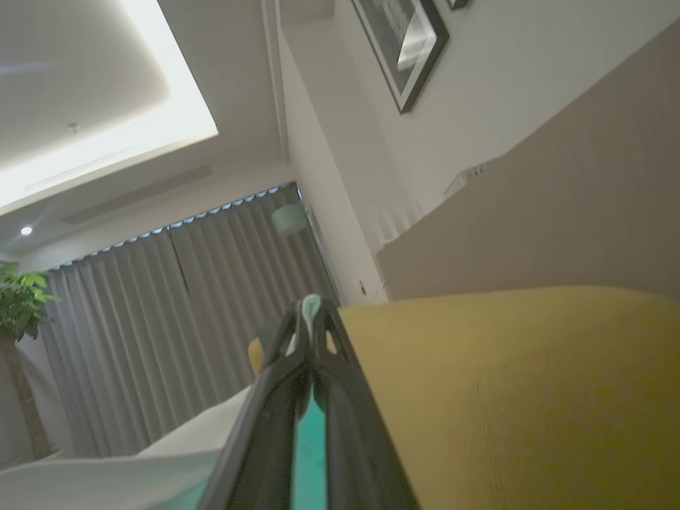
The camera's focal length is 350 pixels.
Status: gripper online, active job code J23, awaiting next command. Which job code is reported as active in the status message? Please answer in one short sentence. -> The active job code is J23.
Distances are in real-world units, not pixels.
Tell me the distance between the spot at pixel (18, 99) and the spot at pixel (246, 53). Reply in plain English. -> Between the spot at pixel (18, 99) and the spot at pixel (246, 53), the distance is 1.37 metres.
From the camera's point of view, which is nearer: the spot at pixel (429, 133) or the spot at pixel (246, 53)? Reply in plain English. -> Between the spot at pixel (429, 133) and the spot at pixel (246, 53), the one closer to the camera is the spot at pixel (429, 133).
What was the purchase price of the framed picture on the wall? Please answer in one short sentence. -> The price of the framed picture cannot be determined from the photo.
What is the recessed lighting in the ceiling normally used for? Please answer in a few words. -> Illuminating the room
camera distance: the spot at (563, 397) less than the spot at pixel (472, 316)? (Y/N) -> Y
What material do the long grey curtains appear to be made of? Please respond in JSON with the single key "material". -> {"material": "fabric"}
